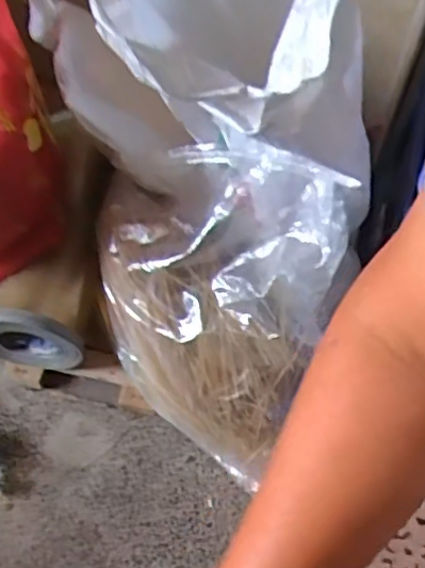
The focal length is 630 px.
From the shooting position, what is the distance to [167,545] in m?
1.026

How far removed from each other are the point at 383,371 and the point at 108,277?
0.758m

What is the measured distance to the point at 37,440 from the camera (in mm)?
1115

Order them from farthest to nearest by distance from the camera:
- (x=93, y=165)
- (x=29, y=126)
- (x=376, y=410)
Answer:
(x=93, y=165) > (x=29, y=126) > (x=376, y=410)

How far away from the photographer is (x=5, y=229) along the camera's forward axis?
96.3cm

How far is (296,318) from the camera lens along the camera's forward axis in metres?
0.928

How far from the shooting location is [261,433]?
3.150 ft

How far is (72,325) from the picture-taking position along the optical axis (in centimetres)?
111.8

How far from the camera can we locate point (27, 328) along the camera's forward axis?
3.267 feet

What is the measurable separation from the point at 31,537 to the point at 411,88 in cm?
100.2

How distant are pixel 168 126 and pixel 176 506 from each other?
0.632 metres

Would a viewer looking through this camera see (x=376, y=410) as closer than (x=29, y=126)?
Yes

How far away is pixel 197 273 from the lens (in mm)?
886

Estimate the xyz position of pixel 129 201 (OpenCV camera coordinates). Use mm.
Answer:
(-129, -120, 1016)

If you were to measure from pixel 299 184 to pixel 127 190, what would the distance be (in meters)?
0.358

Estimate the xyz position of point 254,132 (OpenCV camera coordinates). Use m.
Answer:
(0.043, -0.151, 0.695)

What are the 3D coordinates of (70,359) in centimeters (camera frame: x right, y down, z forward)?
(-23.9, 13.1, 105.1)

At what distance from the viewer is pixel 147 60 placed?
0.712 metres

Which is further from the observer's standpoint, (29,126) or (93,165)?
(93,165)

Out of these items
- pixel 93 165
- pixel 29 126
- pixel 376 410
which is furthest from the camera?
pixel 93 165

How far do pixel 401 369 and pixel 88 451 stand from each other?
928 mm

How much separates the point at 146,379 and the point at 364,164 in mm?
448
